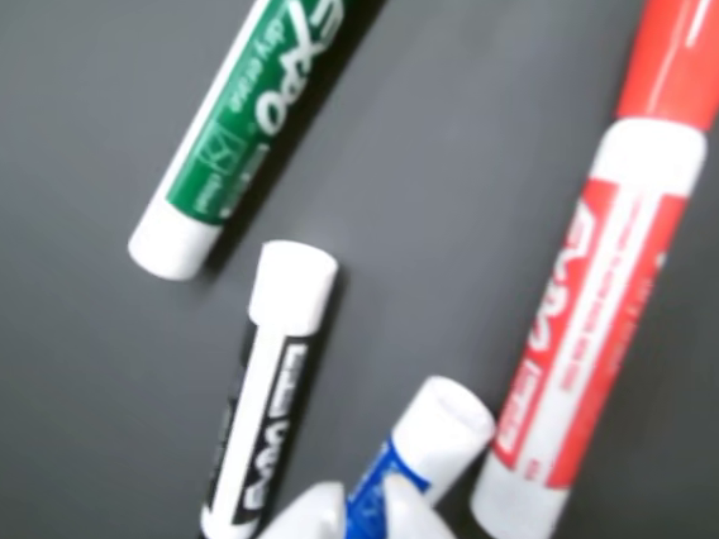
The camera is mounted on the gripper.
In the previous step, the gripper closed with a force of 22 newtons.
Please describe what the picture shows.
The picture shows green, black, blue and red markers with white ends on a plain grey surface, with pale gripper tips at the bottom edge.
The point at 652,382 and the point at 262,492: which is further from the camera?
the point at 262,492
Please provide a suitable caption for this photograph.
Assorted dry-erase markers lie scattered on a dark grey surface beneath a gripper.
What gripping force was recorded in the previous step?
22 newtons
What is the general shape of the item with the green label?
It has a long, cylindrical shape.
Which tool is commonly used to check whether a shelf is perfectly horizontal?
A spirit level
